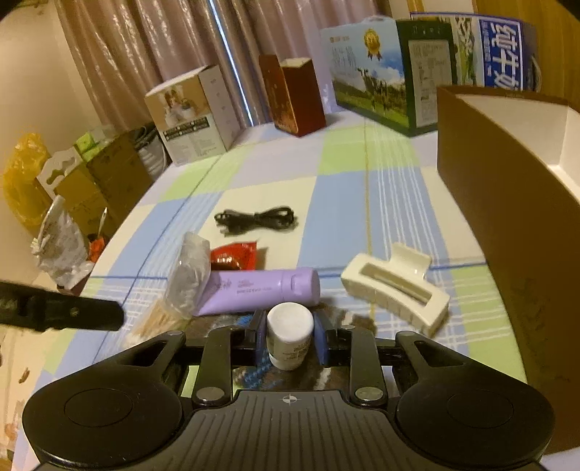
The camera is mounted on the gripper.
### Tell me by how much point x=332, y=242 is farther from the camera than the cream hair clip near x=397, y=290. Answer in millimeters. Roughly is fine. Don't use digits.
Seventy-four millimetres

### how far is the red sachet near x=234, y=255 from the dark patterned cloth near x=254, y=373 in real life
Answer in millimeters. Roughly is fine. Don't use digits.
One hundred eighteen millimetres

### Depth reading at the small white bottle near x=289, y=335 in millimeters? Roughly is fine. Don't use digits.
One hundred eighteen millimetres

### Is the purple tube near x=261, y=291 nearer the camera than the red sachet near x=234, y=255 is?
Yep

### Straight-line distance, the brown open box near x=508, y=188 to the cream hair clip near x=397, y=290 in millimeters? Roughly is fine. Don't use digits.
One hundred eighteen millimetres

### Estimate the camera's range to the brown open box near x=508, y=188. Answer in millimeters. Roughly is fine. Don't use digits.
One hundred forty-five millimetres

